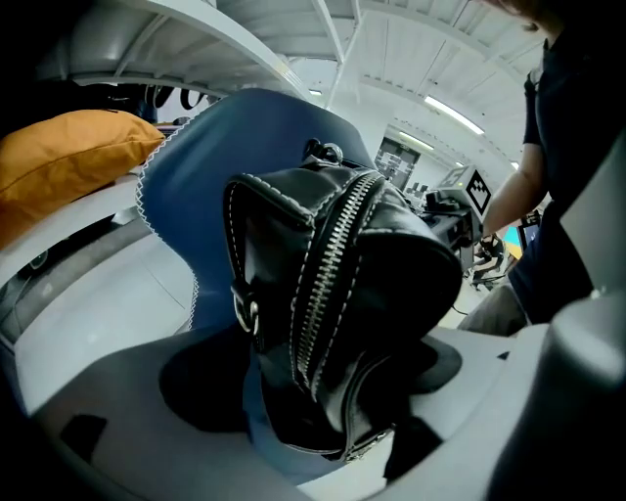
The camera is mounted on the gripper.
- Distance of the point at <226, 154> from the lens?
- 0.171 m
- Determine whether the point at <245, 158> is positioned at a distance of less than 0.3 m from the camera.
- yes
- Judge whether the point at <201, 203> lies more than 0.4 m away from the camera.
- no
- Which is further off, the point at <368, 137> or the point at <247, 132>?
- the point at <368, 137>
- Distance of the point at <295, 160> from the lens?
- 0.238 m
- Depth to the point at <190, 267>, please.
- 0.240 m
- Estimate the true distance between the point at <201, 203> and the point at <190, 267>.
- 0.149 m
